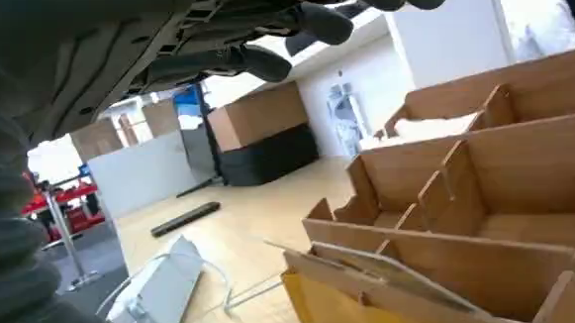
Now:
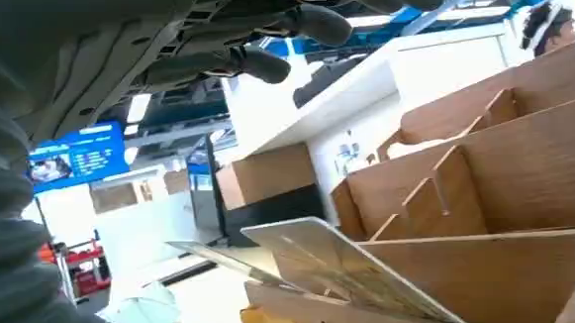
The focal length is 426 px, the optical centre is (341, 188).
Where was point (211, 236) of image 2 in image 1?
[205, 174]
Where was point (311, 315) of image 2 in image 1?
[351, 285]
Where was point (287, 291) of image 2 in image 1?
[326, 265]
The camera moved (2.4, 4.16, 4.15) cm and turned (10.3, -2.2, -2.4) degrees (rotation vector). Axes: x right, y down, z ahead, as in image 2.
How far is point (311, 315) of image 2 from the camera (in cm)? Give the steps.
Same point in image 1: (351, 285)
Lens distortion: small
With the camera's turn undone = (351, 285) rotated by (-10.3, 2.2, 2.4) degrees = (363, 371)
Shift in y = 371 - 315 = 56 px
Pixels from centre = 371 - 188 = 183 px
Depth = (focal length · move down - pixels from centre · move ahead) / shift = (426 · 4.16 - 183 · 4.15) / 56 = (1772.16 - 759.45) / 56 = 1012.71 / 56 = 18.1 cm
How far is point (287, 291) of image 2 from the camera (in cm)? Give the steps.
Same point in image 1: (326, 265)
Lens distortion: small
With the camera's turn undone = (326, 265) rotated by (-10.3, 2.2, 2.4) degrees = (337, 347)
Shift in y = 347 - 291 = 56 px
Pixels from centre = 347 - 188 = 159 px
Depth = (focal length · move down - pixels from centre · move ahead) / shift = (426 · 4.16 - 159 · 4.15) / 56 = (1772.16 - 659.85) / 56 = 1112.31 / 56 = 19.9 cm
